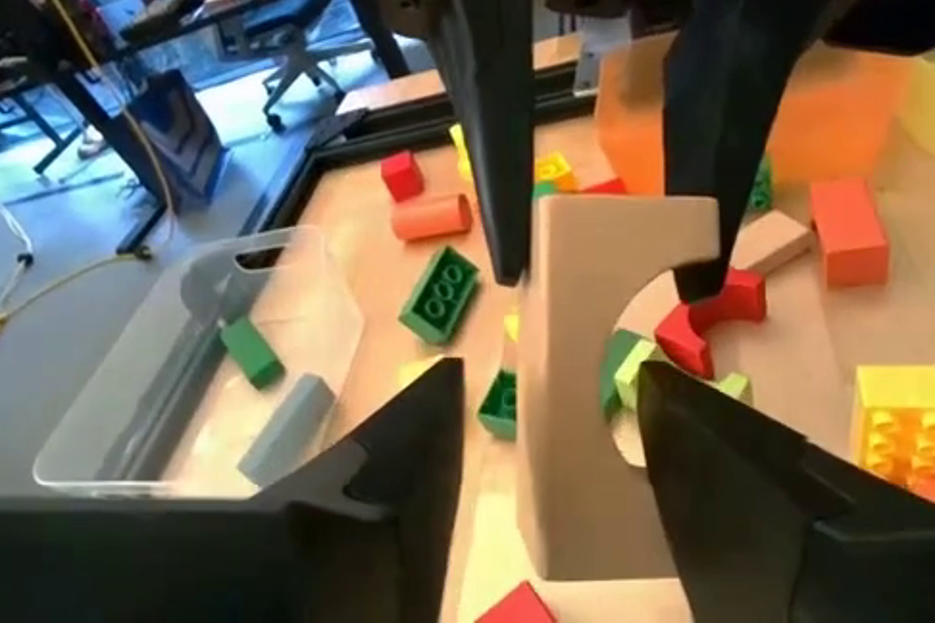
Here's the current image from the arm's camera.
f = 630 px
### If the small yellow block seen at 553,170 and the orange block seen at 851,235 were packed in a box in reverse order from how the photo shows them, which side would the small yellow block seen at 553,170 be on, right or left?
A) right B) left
A) right

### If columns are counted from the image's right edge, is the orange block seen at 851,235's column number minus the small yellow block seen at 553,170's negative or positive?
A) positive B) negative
B) negative

